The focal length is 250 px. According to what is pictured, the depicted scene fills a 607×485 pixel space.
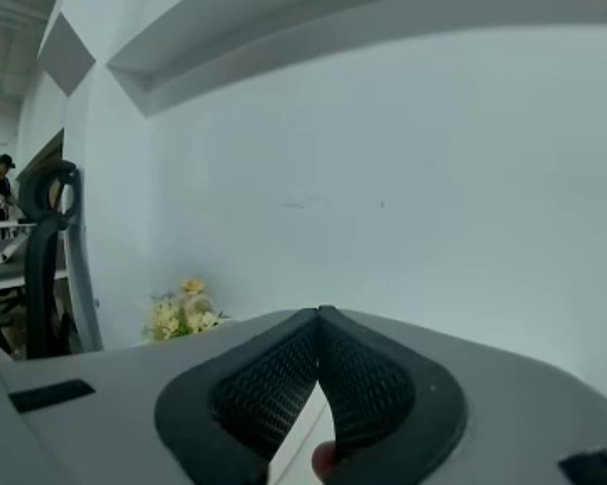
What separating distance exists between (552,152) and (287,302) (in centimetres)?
53.1

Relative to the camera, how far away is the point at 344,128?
1.324ft

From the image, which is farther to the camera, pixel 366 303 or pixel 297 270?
pixel 297 270

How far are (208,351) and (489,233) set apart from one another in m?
0.40

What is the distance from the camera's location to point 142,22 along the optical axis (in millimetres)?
418

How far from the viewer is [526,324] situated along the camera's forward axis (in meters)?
0.32

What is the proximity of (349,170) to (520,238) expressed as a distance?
29.1 cm

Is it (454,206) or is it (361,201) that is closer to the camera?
(454,206)

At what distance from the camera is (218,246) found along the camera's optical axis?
603 mm

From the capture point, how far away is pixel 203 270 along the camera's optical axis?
2.118ft

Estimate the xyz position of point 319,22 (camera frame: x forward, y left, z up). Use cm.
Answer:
(37.6, -2.7, 42.1)

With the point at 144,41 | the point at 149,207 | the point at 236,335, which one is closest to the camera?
the point at 236,335

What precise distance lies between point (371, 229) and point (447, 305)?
17.5 centimetres

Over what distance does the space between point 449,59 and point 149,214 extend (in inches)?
34.41

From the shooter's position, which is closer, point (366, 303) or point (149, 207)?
point (366, 303)

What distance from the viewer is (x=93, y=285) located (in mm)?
652

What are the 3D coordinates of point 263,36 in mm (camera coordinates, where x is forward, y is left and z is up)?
(440, 95, 445)

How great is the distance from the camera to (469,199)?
33.4 centimetres

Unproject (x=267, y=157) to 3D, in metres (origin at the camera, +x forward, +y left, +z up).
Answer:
(0.491, 0.075, 0.169)

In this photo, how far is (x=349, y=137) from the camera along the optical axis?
1.320ft

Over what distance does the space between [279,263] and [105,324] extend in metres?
0.62

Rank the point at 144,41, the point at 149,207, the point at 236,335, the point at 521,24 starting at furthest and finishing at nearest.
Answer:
the point at 149,207 > the point at 144,41 > the point at 521,24 > the point at 236,335

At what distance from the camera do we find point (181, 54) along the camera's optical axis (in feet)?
1.83
